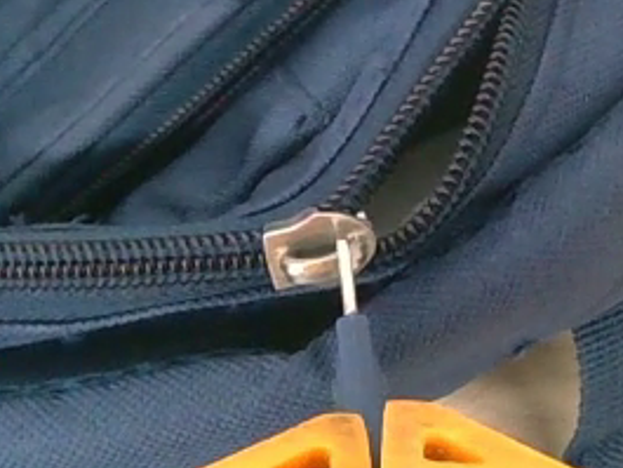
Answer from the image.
Question: is the spot at (457, 266) further away than 90 millimetres from cam
(Y/N)
Answer: Y

Question: is the spot at (76, 109) further away than 100 millimetres from cam
(Y/N)
Answer: Y

Question: is the spot at (471, 431) further away than 50 millimetres from cam
(Y/N)
Answer: Y

Question: is the spot at (572, 351) further away than 300 millimetres from cam
(Y/N)
Answer: N

Question: is the spot at (563, 339) further away than 400 millimetres from cam
(Y/N)
Answer: N

Question: is the spot at (210, 69) further away than 400 millimetres from cam
(Y/N)
Answer: N

Question: Find the depth of the spot at (332, 448). Measure in millimeters. Just the number.
Answer: 84

Question: How far does the spot at (563, 339) sit from the spot at (76, 109) in millimeters? Just the number.
Answer: 112

